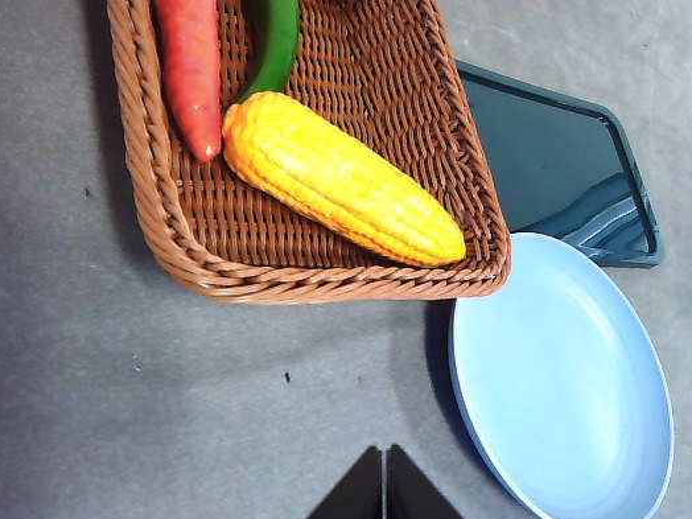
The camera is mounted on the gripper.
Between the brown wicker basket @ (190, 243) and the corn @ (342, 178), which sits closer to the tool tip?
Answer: brown wicker basket
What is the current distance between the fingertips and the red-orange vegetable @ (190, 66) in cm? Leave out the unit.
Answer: 24.1
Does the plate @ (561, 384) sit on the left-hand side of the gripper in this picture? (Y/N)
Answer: N.
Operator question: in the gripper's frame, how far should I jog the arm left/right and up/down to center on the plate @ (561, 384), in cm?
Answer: right 12.1 and down 11.7
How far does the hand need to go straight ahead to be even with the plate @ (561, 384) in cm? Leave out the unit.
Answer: 26.7
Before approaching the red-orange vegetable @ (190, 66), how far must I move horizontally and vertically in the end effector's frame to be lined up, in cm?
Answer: left 9.4 and up 8.3
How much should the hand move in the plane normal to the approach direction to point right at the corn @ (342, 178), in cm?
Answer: left 2.2 and up 3.2
